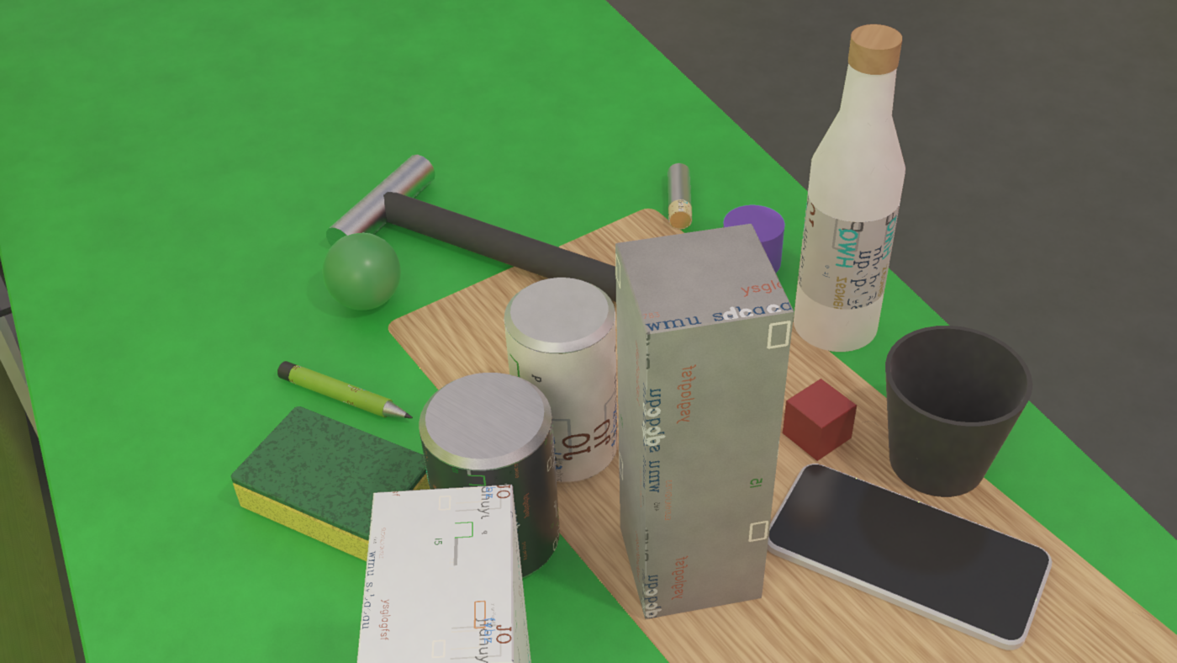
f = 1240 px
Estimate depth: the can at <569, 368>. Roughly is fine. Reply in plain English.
Seen from the camera, the can at <569, 368> lies at a depth of 28 inches.
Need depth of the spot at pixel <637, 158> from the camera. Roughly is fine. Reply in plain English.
Looking through the camera, the spot at pixel <637, 158> is about 42 inches away.
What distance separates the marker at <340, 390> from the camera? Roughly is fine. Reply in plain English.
Measured from the camera, the marker at <340, 390> is 33 inches away.
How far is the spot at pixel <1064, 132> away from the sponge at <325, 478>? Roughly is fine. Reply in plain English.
A straight line from the spot at pixel <1064, 132> to the sponge at <325, 478> would be 73 inches long.
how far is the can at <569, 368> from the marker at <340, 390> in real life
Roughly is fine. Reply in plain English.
The Euclidean distance from the marker at <340, 390> to the can at <569, 368> measures 8 inches.
